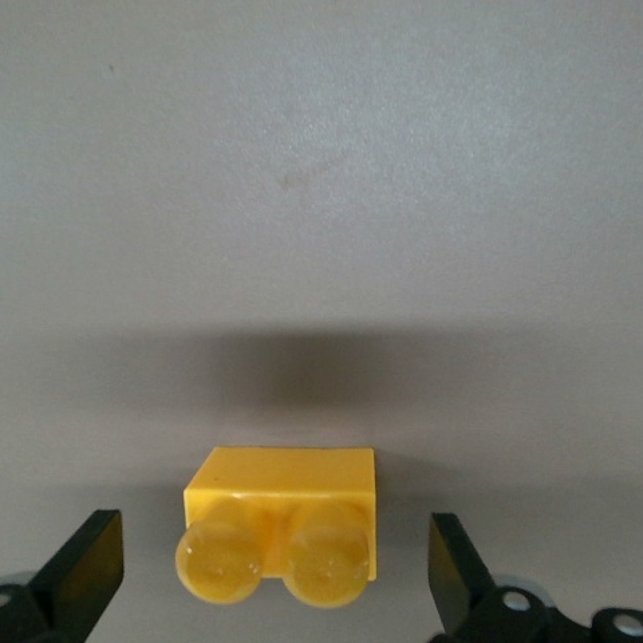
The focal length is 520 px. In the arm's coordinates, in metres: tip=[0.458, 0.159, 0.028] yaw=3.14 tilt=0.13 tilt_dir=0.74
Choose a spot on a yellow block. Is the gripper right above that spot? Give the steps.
Yellow block: pixel (287, 515)
Where the gripper would land: (278, 523)
Error right in the picture ~ 0.002 m
Error up in the picture ~ 0.003 m
Picture right, in the arm's axes = (cos(yaw), sin(yaw)) = (cos(3.14), sin(3.14)) = (-1.000, 0.002)
Picture up, in the arm's axes = (-sin(yaw), cos(yaw)) = (-0.002, -1.000)
Move = error right * picture right + error up * picture up = 0.002 * (-1.000, 0.002) + 0.003 * (-0.002, -1.000) = (-0.002, -0.003) m
New position = tip + move = (0.458, 0.159) + (-0.002, -0.003) = (0.456, 0.156) m
Distance to move = sqrt((-0.002)**2 + (-0.003)**2) = 0.004 m
Lined up (within 0.02 m)? 0.004 < 0.02, so yes
